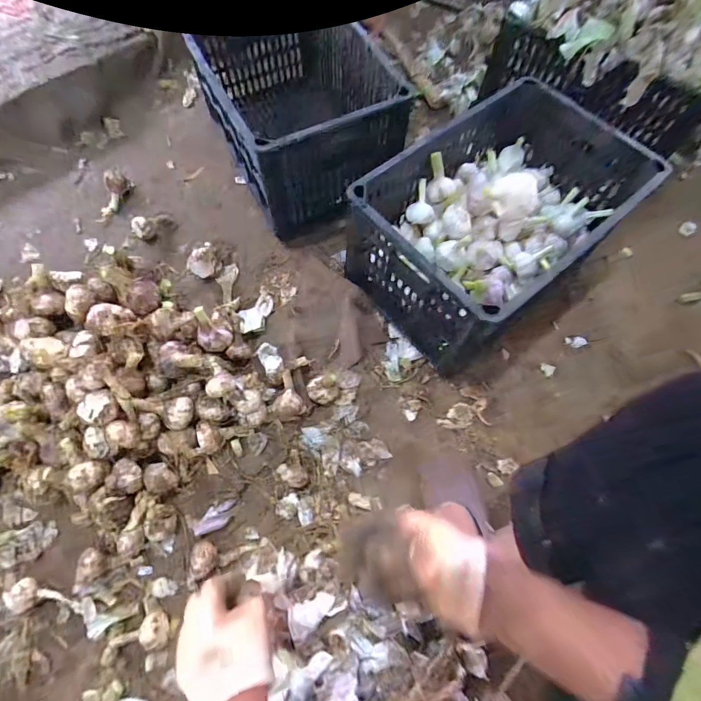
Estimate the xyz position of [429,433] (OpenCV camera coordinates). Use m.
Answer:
(0.137, 0.143, 0.661)

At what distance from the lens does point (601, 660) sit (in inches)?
10.39

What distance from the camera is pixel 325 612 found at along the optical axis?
1.673 feet

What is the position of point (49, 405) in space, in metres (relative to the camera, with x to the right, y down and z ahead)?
(-0.469, 0.086, 0.593)

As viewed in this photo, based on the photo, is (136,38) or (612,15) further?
(136,38)

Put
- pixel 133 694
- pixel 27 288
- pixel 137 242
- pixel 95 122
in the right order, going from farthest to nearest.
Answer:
pixel 95 122, pixel 137 242, pixel 27 288, pixel 133 694

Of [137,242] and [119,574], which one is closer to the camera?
[119,574]

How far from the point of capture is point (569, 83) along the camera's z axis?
0.770m

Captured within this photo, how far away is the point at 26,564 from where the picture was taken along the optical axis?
583mm

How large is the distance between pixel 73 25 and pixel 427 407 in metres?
1.290

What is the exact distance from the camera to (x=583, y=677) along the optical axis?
10.49 inches

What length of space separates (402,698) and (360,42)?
1.075 metres

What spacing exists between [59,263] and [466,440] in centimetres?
91.4

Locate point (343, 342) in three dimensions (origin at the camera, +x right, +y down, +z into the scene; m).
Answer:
(-0.014, -0.016, 0.720)

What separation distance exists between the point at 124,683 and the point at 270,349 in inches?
20.82

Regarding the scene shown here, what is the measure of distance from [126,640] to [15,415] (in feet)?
1.204

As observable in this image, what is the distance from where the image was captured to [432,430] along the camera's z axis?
0.664m

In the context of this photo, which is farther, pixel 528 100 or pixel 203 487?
pixel 528 100

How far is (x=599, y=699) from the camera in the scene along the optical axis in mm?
259

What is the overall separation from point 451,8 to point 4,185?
4.141 feet

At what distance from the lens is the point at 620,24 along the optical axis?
67.5cm

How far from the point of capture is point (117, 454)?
57.8 cm

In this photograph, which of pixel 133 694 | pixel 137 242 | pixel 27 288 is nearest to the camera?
pixel 133 694
